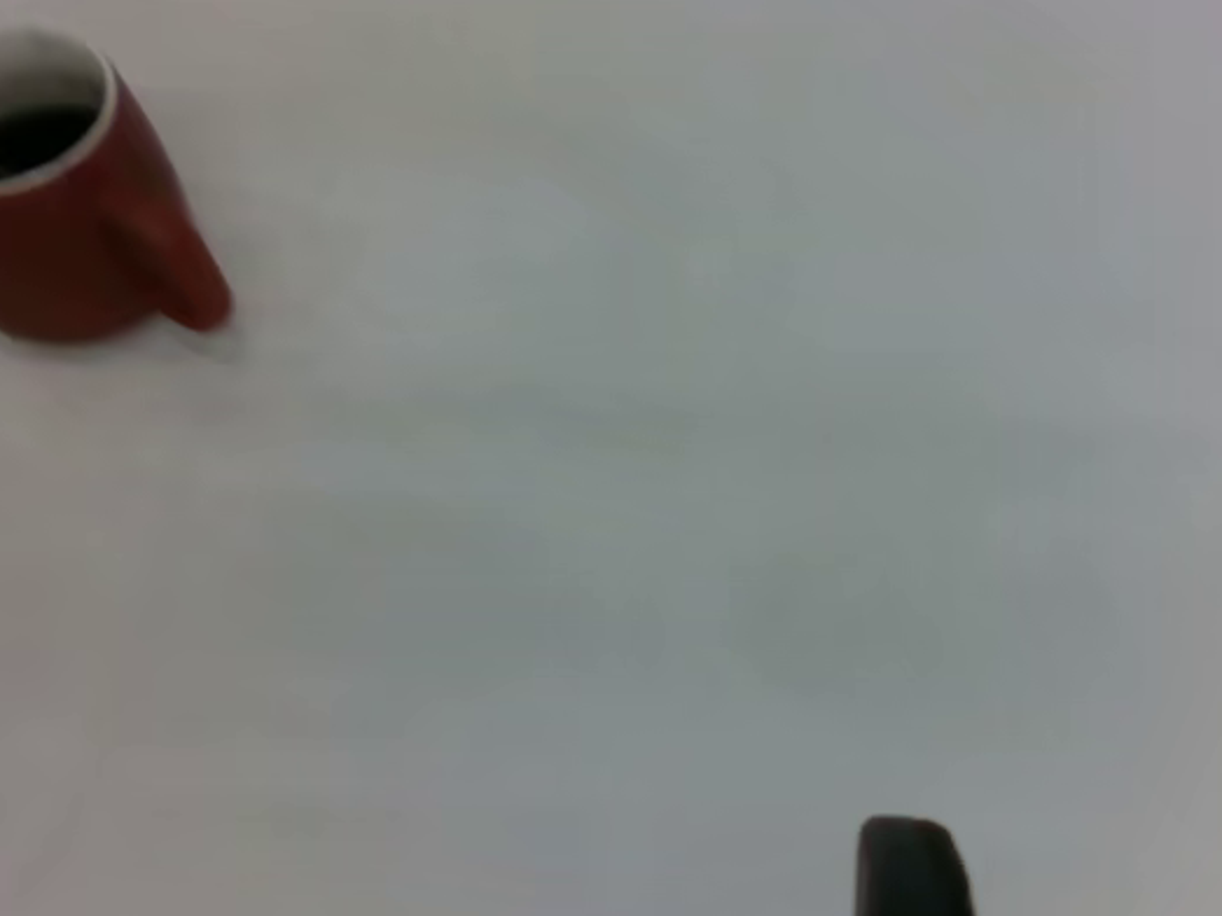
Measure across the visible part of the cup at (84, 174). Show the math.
Real size ≈ 11.2 cm
Edges: (84, 43), (84, 342)
Size in pixels = 342 - 43 = 299 px
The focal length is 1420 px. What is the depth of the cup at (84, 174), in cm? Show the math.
Distance = focal length · real size / size in pixels = 1420 · 11.2 / 299 = 53.2 cm
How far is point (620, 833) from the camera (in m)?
0.487
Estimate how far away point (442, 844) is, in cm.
48.3
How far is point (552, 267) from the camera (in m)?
0.593
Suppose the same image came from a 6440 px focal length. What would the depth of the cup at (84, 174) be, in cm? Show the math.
Distance = focal length · real size / size in pixels = 6440 · 11.2 / 299 = 241.2 cm
